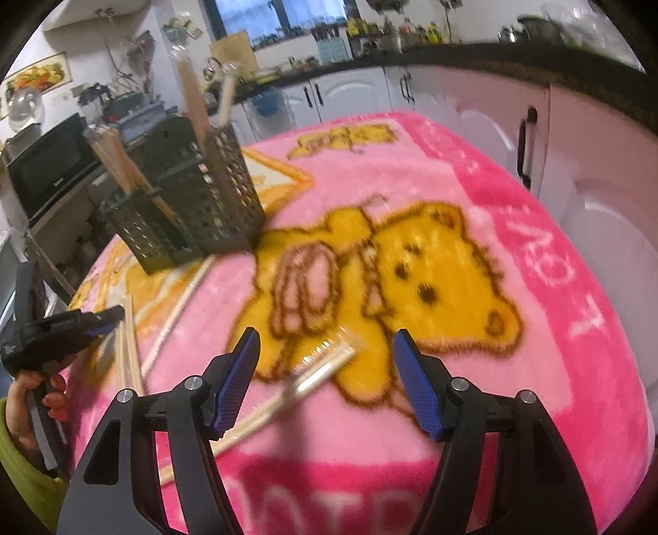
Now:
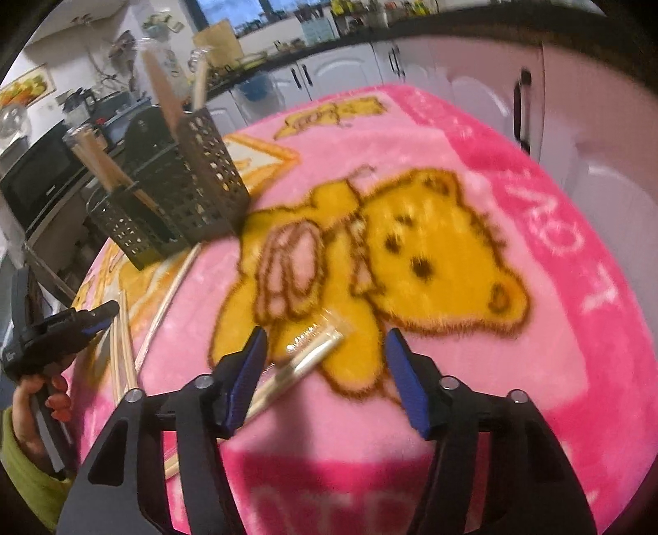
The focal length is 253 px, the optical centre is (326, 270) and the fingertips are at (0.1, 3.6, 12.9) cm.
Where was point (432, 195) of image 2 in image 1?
[439, 227]
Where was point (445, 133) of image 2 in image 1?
[453, 167]
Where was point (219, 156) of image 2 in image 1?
[240, 172]
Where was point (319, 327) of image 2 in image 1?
[334, 343]
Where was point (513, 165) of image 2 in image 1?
[514, 201]
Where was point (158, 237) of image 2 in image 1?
[172, 244]
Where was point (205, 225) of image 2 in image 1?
[222, 238]
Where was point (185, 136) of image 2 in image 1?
[211, 150]
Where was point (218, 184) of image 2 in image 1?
[238, 199]
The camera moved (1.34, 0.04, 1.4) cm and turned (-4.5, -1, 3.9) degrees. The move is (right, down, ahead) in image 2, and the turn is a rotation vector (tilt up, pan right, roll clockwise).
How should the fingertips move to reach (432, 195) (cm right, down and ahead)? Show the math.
Match in image 1: (439, 227)
Lens distortion: small
Corrected for the turn = (439, 227) rotated by (4.5, 1, -3.9) degrees = (442, 198)
Shift in x = 442 - 432 = 10 px
Pixels from centre = 442 - 326 = 116 px
Depth = (focal length × move right - pixels from centre × move ahead) / shift = (253 × 1.34 - 116 × 1.4) / 10 = (339.02 - 162.4) / 10 = 176.62 / 10 = 17.7 cm
Right of the camera ≈ 8.2 cm
Down from the camera ≈ -5.8 cm
Offset = (right, down, depth) - fingertips = (8.2, -5.8, 17.7) - (0.1, 3.6, 12.9) = (8.1, -9.4, 4.8) cm
Would the fingertips close on that exact spot? no
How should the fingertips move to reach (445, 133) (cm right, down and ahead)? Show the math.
Match in image 1: (453, 167)
Lens distortion: too large to triangulate
Depth ≈ 22.1 cm
Right of the camera ≈ 12.8 cm
Down from the camera ≈ -14.8 cm
Offset = (right, down, depth) - fingertips = (12.8, -14.8, 22.1) - (0.1, 3.6, 12.9) = (12.7, -18.4, 9.2) cm
Would the fingertips close on that exact spot? no
